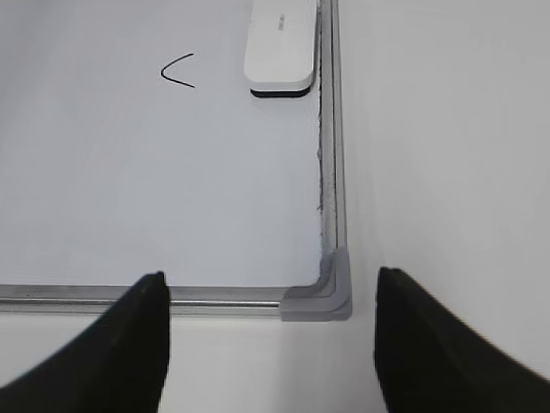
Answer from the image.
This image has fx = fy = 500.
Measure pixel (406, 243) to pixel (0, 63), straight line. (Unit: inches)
roughly 16.2 in
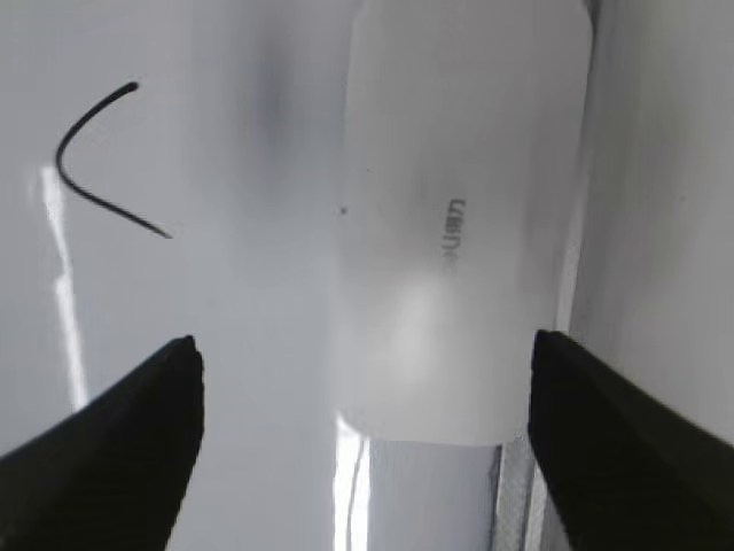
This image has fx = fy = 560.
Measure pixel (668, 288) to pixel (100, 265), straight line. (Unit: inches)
roughly 7.3 in
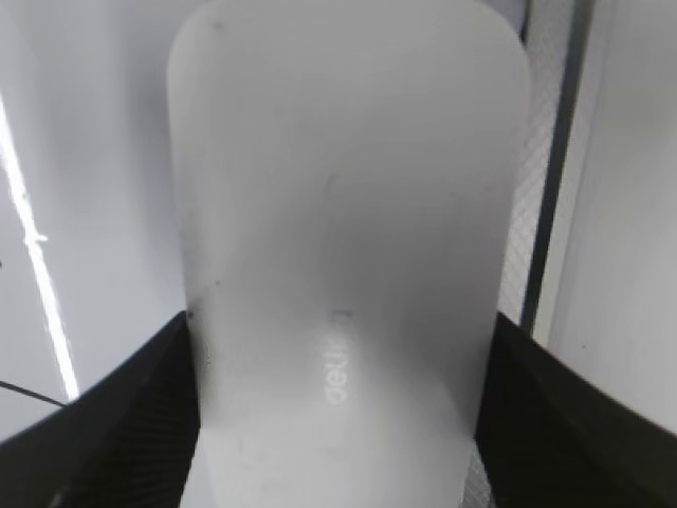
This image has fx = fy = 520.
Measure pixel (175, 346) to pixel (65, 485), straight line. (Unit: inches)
roughly 1.5 in
